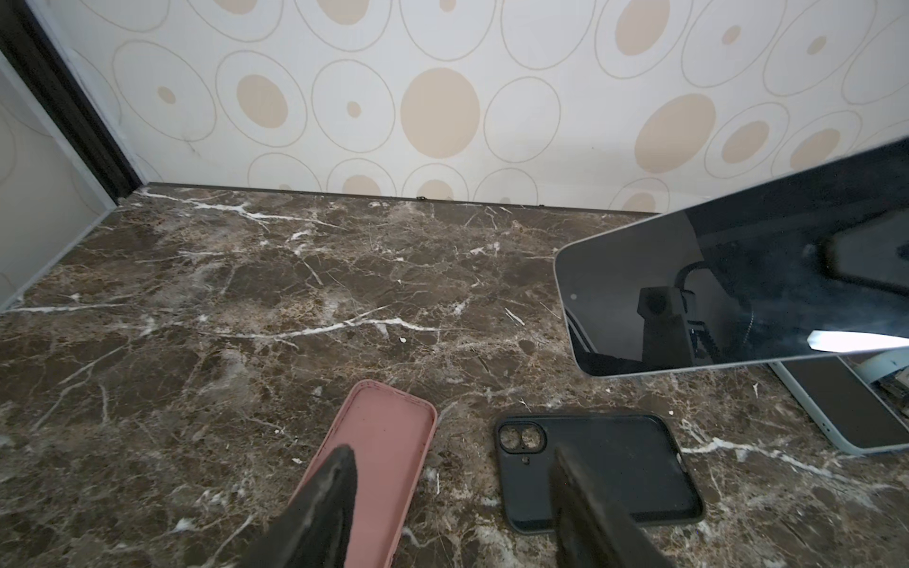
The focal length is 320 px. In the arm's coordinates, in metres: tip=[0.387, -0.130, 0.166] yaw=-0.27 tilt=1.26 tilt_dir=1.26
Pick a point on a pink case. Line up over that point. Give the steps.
Pink case: at (383, 422)
Where the gripper would land: (421, 554)
Error right in the image ≈ -0.033 m
Error up in the image ≈ 0.076 m
Image right, in the arm's axes = (cos(yaw), sin(yaw)) = (cos(-0.27), sin(-0.27)) = (0.964, -0.267)
Image up, in the arm's axes = (-sin(yaw), cos(yaw)) = (0.267, 0.964)
Move = error right · image right + error up · image up = -0.033 · (0.964, -0.267) + 0.076 · (0.267, 0.964) = (-0.012, 0.082) m
New position = tip + move = (0.387, -0.130) + (-0.012, 0.082) = (0.375, -0.048) m
Length of the move = √((-0.012)² + 0.082²) = 0.083 m
Lined up to begin with (within 0.02 m)? 0.083 ≥ 0.02, so no
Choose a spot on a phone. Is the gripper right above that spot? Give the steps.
Phone: at (815, 391)
Where the gripper would land: (421, 554)
Error right in the image ≈ 0.361 m
Error up in the image ≈ 0.107 m
Image right, in the arm's axes = (cos(yaw), sin(yaw)) = (cos(-0.27), sin(-0.27)) = (0.964, -0.267)
Image up, in the arm's axes = (-sin(yaw), cos(yaw)) = (0.267, 0.964)
Move = error right · image right + error up · image up = 0.361 · (0.964, -0.267) + 0.107 · (0.267, 0.964) = (0.377, 0.007) m
New position = tip + move = (0.387, -0.130) + (0.377, 0.007) = (0.764, -0.123) m
Length of the move = √(0.377² + 0.007²) = 0.377 m
Lined up (within 0.02 m)? 0.377 ≥ 0.02, so no
